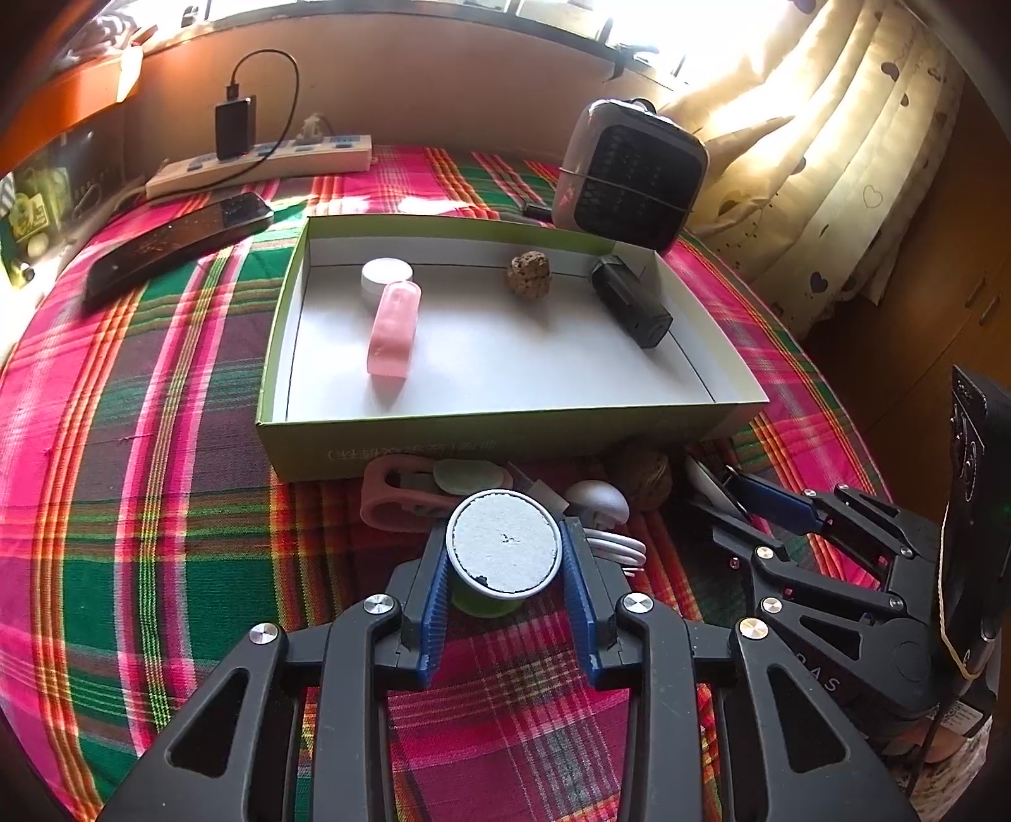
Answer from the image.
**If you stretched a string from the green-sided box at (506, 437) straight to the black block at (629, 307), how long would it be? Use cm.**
14.0 centimeters

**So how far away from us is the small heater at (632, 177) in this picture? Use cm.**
24.5 centimeters

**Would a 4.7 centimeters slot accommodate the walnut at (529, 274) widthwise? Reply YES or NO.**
YES

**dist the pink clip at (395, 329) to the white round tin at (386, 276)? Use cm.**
4.6 centimeters

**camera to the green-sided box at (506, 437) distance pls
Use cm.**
13.7 centimeters

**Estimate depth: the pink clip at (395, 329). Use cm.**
15.2 centimeters

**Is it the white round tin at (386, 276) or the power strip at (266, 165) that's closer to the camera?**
The white round tin

